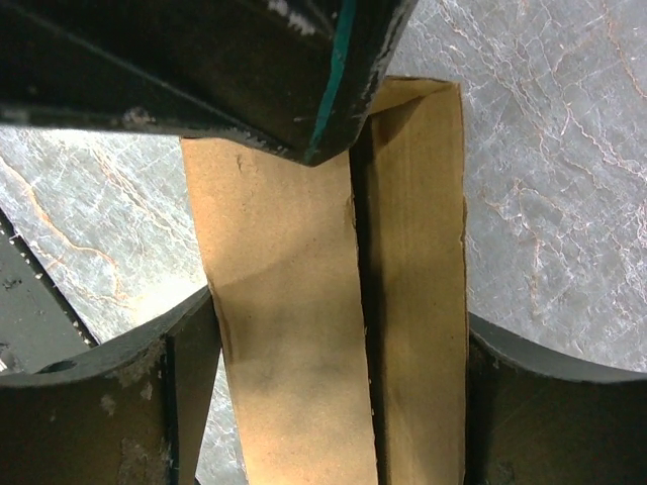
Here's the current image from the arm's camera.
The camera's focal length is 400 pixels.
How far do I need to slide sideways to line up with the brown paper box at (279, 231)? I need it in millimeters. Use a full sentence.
The left/right gap between the gripper fingers and the brown paper box measures 9 mm left.
